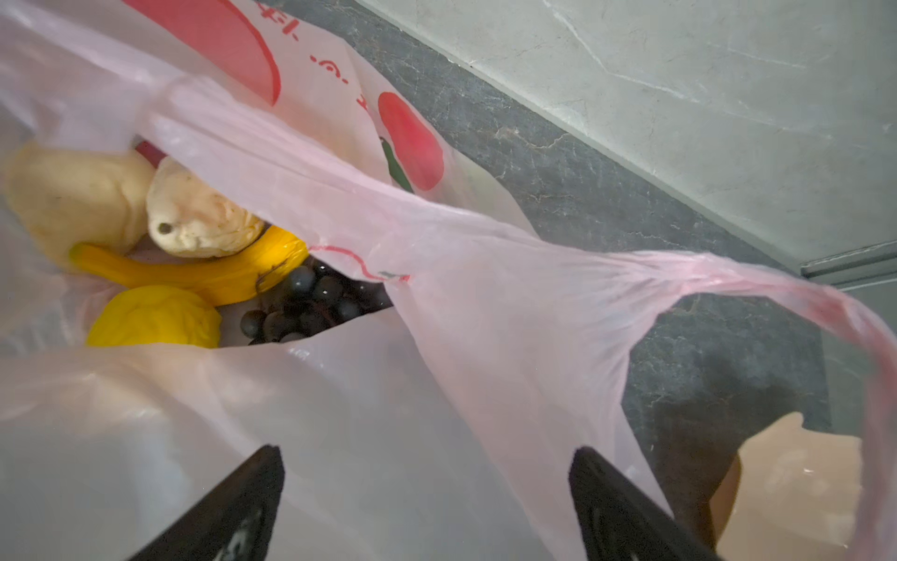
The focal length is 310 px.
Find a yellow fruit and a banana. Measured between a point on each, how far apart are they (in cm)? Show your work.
Yellow fruit: at (155, 316), depth ≈ 17.8 cm
Banana: at (194, 271), depth ≈ 20.2 cm
Offset in the image plane ≈ 2.5 cm
Depth offset = 20.2 - 17.8 = 2.4 cm
Distance = √(offset in the image plane² + depth offset²) = √(2.5² + 2.4²) = 3.5 cm
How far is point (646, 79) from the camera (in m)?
0.34
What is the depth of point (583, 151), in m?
0.39
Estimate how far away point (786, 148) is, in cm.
35.5
